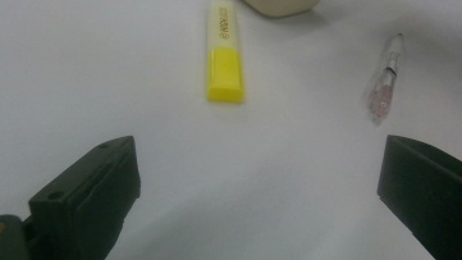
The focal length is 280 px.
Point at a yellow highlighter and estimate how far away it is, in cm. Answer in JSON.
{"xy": [224, 81], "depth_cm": 17.8}
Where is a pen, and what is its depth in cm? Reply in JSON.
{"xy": [382, 94], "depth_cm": 20.7}
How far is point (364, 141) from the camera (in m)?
0.185
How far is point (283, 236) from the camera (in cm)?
13.4
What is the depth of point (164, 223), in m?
0.128
